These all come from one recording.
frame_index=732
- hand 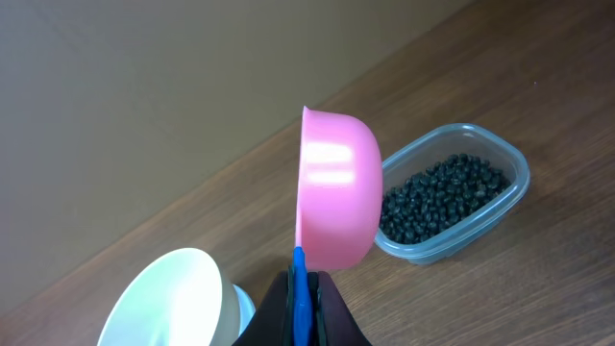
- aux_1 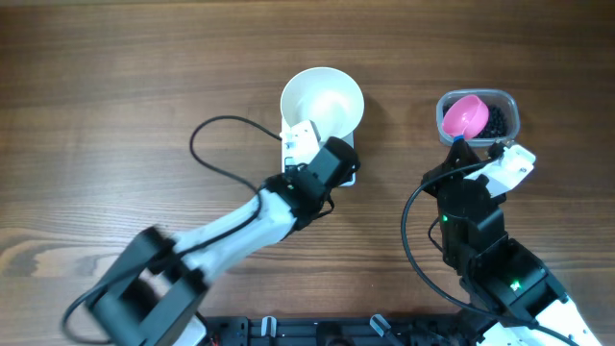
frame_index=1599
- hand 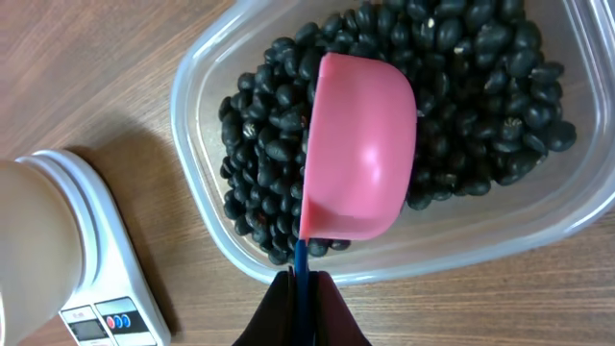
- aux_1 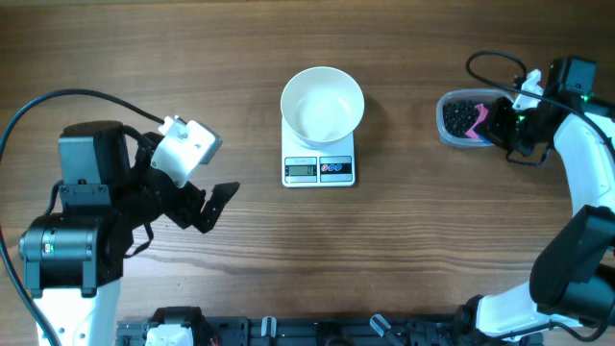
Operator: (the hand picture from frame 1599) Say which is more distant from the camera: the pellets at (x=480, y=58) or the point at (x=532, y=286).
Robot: The point at (x=532, y=286).
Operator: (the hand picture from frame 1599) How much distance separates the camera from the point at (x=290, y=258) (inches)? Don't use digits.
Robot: Six inches.
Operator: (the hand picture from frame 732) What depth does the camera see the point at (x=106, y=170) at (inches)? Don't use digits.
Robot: Twenty-two inches.
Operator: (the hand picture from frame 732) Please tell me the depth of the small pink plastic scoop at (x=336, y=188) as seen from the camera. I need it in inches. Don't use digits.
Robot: Four inches.
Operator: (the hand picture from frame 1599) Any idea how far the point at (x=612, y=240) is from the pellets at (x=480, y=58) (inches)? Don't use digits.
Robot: Four inches.
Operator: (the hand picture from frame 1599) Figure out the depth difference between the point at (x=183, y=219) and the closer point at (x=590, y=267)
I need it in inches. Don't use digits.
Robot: Five inches.
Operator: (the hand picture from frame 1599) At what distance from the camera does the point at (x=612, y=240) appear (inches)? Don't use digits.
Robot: Six inches.
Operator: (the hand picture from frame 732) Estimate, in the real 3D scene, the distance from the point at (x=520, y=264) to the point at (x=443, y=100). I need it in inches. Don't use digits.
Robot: Eleven inches.
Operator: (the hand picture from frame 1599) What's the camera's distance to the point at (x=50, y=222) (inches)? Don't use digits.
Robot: Nine inches.
